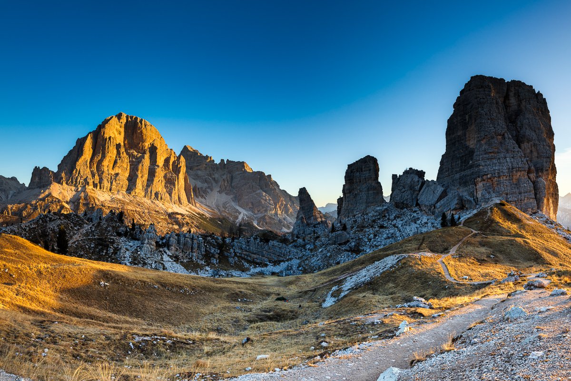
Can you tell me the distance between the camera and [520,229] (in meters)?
76.9

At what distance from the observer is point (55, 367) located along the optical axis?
1361 cm

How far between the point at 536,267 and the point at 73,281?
7018 cm

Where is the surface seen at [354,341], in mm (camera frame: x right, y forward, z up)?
(4402, 18406, -9673)

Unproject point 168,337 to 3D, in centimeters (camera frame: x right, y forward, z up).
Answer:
(-954, 2348, -1203)

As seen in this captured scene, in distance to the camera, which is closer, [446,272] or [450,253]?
[446,272]

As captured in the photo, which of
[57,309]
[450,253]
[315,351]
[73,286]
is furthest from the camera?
[450,253]

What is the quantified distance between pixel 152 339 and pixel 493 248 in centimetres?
6536

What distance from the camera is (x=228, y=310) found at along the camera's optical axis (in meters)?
42.3

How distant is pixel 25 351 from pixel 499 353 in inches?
884

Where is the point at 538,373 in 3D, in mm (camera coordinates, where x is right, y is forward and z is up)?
(6824, 7742, -4915)

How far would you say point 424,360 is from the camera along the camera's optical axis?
12.0 metres

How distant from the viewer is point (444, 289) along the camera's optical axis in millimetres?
35969

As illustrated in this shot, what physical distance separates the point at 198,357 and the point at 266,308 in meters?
25.8

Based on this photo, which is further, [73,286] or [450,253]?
[450,253]

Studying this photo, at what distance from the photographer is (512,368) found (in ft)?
27.7

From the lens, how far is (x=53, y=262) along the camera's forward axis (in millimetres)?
42562

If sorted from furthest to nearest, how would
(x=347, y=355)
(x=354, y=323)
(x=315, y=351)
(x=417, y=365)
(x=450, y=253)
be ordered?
(x=450, y=253)
(x=354, y=323)
(x=315, y=351)
(x=347, y=355)
(x=417, y=365)

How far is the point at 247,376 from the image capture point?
13148 millimetres

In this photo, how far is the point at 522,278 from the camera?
1511 inches

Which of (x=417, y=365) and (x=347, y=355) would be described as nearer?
(x=417, y=365)

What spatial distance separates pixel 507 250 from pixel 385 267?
28.7 metres

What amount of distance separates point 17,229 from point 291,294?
78654 mm
